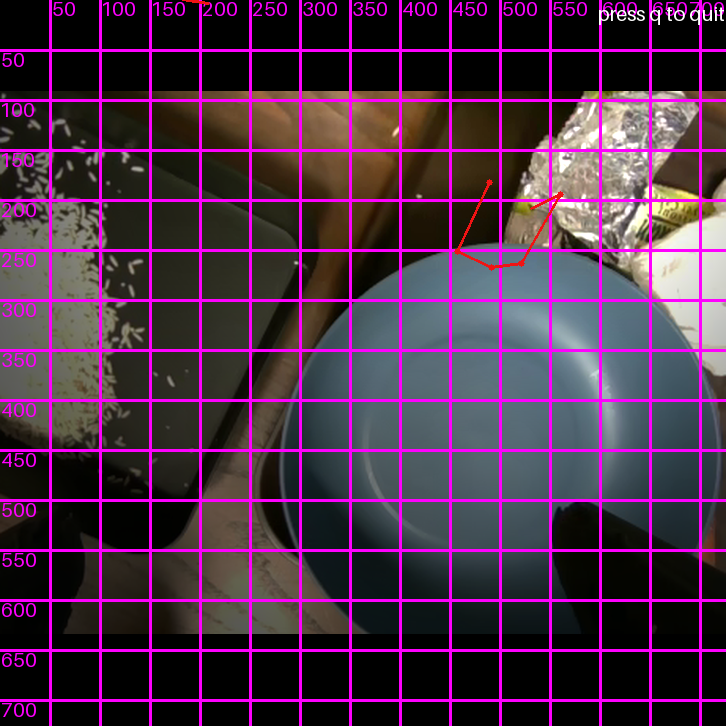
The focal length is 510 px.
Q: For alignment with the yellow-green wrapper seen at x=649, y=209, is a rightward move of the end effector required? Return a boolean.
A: True
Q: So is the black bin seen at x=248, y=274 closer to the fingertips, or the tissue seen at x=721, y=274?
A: The black bin.
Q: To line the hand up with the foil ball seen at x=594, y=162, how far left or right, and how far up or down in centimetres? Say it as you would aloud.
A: Thirteen centimetres to the right, then five centimetres up.
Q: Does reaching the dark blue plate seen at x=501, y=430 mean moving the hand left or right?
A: Right.
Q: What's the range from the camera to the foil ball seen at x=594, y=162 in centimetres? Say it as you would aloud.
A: Twenty-four centimetres.
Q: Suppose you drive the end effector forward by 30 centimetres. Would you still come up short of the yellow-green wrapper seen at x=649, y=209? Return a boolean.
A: False
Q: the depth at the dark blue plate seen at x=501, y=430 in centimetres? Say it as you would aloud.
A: Twenty-eight centimetres.
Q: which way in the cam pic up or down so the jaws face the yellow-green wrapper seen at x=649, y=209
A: Up.
